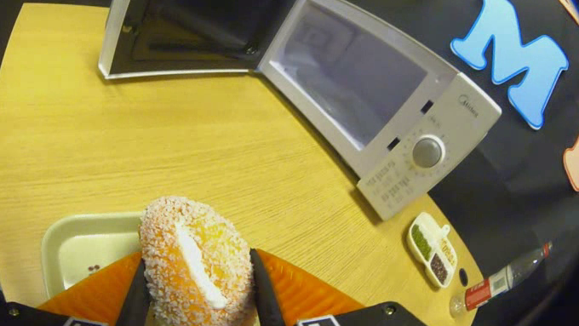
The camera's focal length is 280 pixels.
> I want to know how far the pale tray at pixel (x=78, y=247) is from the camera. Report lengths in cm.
14.4
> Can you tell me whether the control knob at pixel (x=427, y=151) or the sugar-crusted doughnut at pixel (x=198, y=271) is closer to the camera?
sugar-crusted doughnut
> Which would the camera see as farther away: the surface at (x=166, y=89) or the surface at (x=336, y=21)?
surface at (x=336, y=21)
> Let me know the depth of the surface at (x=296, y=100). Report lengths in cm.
47.6
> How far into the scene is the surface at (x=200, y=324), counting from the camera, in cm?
9.2
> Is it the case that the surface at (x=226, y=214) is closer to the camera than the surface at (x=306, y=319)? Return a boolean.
false
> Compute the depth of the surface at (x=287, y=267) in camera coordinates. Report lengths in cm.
12.9
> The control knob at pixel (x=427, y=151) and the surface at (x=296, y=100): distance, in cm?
25.1
